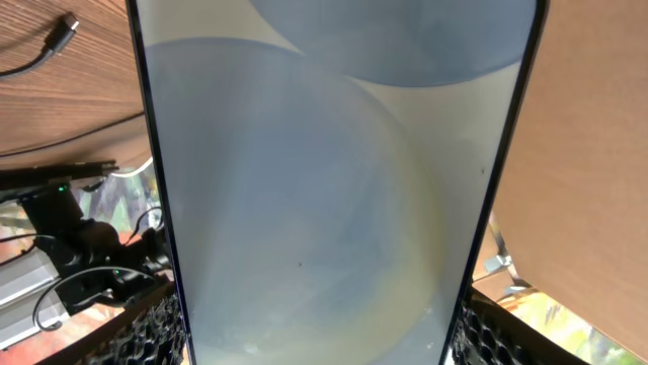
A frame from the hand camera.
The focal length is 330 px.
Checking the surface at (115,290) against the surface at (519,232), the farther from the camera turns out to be the surface at (519,232).
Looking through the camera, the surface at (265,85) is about 0.068 m away.
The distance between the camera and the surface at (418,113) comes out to 0.069 m.
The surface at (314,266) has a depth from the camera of 0.083 m.
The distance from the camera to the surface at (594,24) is 0.385 m.
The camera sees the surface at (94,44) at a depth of 0.262 m.
